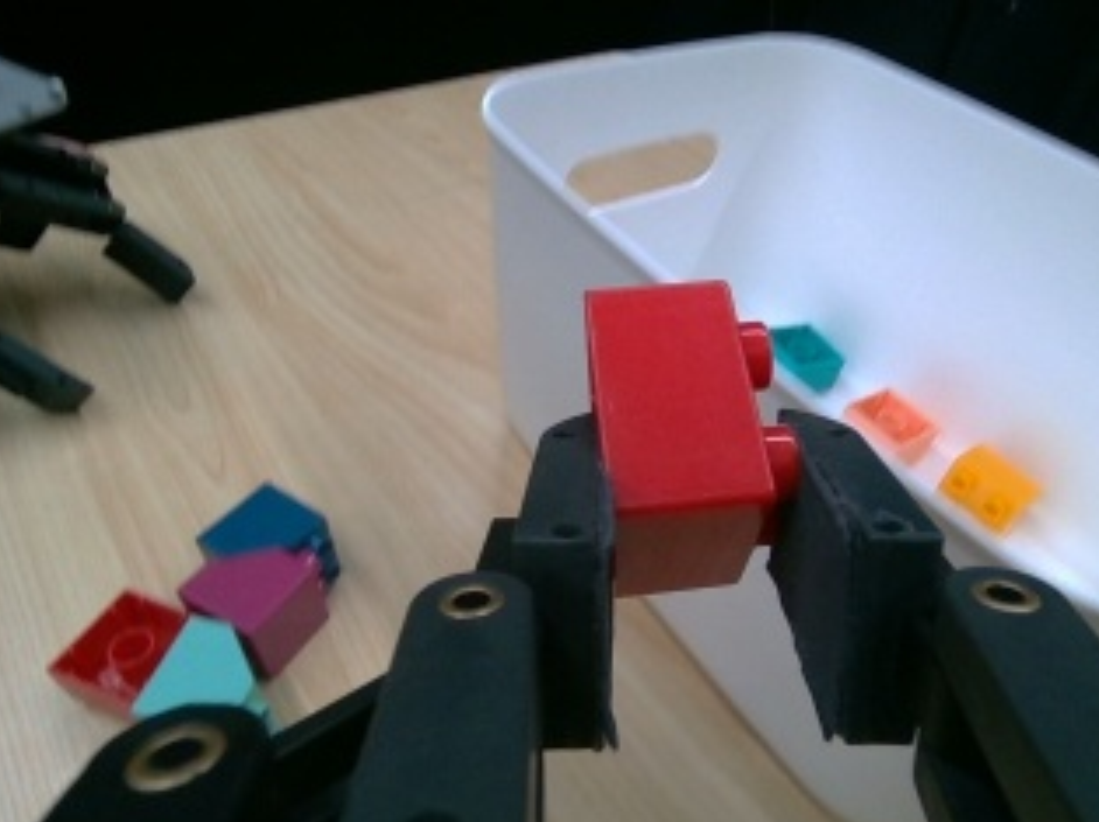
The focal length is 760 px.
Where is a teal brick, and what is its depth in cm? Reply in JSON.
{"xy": [806, 355], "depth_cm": 36.6}
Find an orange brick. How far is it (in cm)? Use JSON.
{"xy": [988, 484], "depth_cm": 30.5}
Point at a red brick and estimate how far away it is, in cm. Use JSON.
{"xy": [677, 431], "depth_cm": 9.4}
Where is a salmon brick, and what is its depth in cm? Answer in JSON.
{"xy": [890, 421], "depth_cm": 33.9}
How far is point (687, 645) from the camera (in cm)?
26.5
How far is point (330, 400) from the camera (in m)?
0.349
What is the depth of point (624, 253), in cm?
19.5
